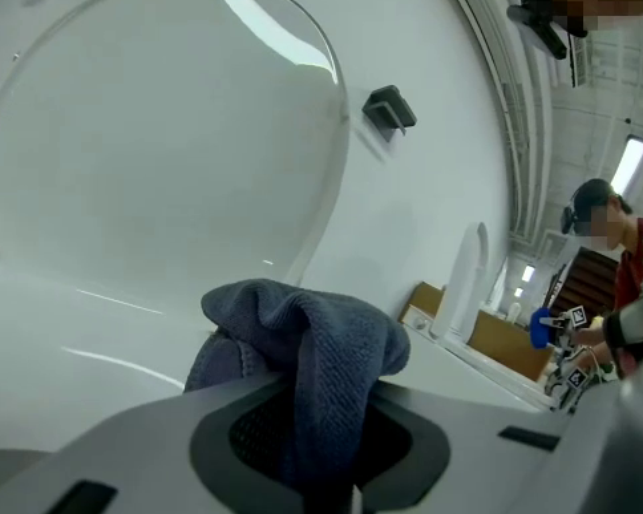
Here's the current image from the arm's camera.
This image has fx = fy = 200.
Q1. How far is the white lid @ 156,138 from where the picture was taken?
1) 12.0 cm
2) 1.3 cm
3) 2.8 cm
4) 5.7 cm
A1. 1) 12.0 cm

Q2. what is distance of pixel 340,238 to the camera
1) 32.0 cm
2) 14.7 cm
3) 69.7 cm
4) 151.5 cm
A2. 3) 69.7 cm

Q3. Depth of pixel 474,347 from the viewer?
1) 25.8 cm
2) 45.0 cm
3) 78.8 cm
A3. 3) 78.8 cm

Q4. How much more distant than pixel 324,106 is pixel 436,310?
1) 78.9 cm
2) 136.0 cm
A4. 1) 78.9 cm

